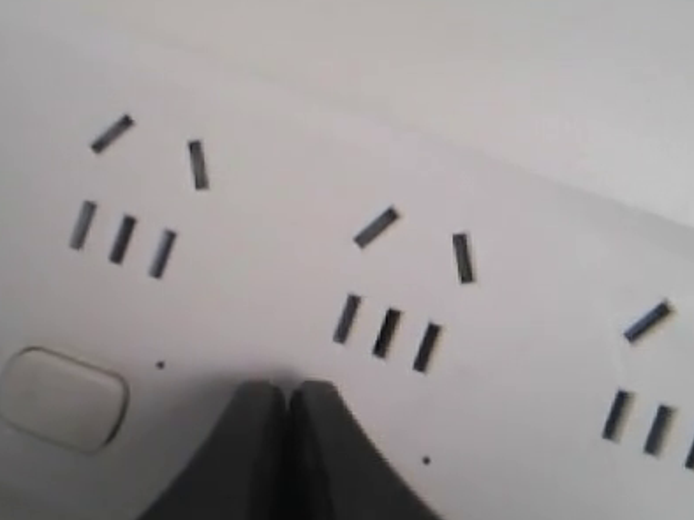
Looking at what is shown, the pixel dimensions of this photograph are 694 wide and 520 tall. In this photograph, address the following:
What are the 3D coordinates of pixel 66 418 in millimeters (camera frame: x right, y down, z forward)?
(-44, 25, 132)

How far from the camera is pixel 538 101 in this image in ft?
0.51

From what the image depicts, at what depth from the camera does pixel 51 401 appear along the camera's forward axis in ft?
0.43

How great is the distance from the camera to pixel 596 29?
0.16 m

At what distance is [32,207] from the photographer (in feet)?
0.43

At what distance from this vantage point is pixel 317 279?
133 millimetres

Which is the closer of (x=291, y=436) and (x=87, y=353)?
(x=291, y=436)

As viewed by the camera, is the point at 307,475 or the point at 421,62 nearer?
the point at 307,475

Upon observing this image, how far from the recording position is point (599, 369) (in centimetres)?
13.5

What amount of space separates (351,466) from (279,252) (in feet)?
0.16

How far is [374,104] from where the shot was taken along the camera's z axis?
15.4cm

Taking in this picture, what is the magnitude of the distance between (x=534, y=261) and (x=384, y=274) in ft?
0.07

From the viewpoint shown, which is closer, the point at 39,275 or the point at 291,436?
the point at 291,436

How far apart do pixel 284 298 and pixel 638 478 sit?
5.9cm

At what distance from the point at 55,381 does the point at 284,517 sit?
0.05 meters

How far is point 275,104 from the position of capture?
135mm

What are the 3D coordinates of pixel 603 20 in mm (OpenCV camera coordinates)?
(45, -42, 157)

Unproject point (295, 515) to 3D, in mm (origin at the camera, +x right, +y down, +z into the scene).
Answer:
(-6, 30, 101)

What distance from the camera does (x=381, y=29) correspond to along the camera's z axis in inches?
6.06

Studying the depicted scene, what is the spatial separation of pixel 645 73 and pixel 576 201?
0.04 m

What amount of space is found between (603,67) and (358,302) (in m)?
0.06
